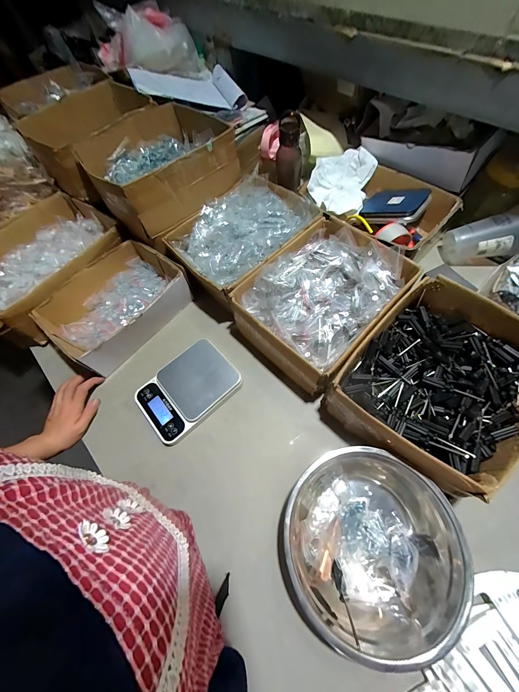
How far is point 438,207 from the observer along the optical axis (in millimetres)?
659

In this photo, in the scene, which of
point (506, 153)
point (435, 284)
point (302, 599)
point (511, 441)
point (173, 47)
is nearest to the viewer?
point (302, 599)

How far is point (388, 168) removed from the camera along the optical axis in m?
0.68

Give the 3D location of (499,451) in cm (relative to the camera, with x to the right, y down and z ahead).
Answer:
(38.0, 16.7, 41.1)

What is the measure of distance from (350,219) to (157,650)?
0.77 metres

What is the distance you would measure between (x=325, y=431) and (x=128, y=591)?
1.295ft

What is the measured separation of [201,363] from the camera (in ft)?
1.86

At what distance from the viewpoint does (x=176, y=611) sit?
19.3 cm

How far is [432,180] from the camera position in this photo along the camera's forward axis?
0.65m

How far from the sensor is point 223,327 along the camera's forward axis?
644 mm

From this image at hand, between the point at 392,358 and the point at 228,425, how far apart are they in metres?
0.35

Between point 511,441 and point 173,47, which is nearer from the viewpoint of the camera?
point 511,441

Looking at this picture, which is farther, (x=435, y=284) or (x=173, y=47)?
(x=173, y=47)

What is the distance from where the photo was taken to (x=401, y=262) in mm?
531

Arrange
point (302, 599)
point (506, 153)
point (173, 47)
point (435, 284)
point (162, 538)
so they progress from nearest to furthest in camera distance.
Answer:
1. point (162, 538)
2. point (302, 599)
3. point (435, 284)
4. point (506, 153)
5. point (173, 47)

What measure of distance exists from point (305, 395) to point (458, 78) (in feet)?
2.29

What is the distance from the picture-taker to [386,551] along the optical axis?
0.41 metres

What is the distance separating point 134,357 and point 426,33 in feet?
2.79

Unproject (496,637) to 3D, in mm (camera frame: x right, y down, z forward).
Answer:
(328, 404, 360)

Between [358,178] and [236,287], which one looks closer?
[236,287]

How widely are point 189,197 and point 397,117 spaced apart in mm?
558

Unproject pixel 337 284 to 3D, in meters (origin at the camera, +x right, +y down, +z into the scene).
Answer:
(0.165, -0.129, 0.547)

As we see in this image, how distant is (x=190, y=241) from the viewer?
652 mm
